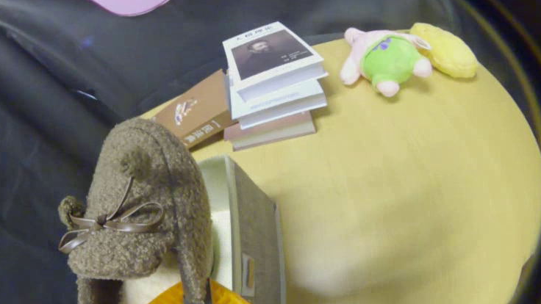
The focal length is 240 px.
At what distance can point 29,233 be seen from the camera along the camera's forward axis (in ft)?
1.278

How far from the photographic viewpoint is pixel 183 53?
75.3 cm

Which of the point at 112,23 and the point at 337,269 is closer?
the point at 337,269

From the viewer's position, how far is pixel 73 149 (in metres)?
0.660

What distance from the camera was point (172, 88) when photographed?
0.848 m

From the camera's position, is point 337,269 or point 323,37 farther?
point 323,37

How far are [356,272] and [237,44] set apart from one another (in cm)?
58.8

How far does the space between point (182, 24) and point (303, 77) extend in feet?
1.758

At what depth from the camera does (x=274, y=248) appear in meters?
0.294

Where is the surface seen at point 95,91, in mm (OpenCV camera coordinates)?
(-667, -321, 764)

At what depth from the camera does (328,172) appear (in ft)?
1.261

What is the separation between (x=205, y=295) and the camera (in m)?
0.099

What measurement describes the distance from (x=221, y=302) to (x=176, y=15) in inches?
33.67

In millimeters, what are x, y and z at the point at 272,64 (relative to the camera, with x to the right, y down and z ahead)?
(14, -189, 430)

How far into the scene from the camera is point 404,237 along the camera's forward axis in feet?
0.924

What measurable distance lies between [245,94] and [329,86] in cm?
19.8

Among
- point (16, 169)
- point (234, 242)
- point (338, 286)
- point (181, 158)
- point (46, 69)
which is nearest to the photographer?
point (181, 158)

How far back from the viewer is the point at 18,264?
12.11 inches

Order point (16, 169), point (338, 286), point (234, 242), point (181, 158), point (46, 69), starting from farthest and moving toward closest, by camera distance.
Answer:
point (46, 69), point (16, 169), point (338, 286), point (234, 242), point (181, 158)

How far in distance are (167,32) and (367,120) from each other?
0.689m

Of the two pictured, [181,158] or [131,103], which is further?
[131,103]

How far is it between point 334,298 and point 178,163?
11.22 inches

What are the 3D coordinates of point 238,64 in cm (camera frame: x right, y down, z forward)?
(-5.4, -21.3, 47.7)
